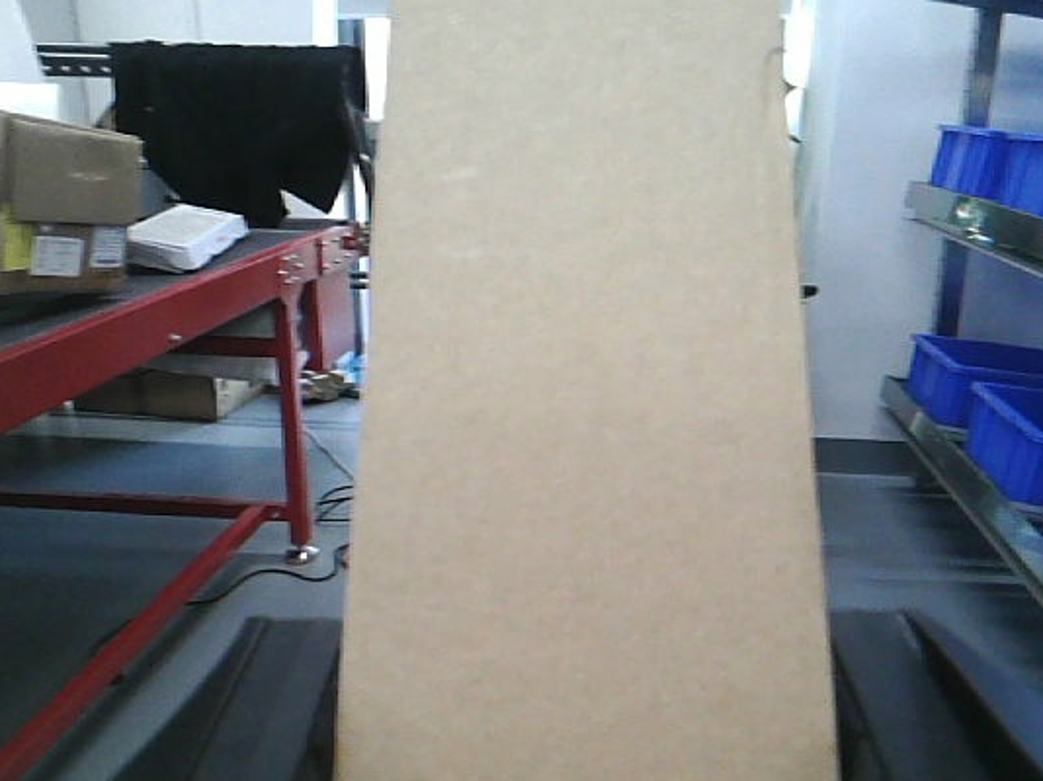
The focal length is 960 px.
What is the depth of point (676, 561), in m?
0.089
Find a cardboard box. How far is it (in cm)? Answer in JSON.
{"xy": [584, 465], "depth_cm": 9.1}
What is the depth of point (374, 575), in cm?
8.9
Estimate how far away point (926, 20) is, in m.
2.340
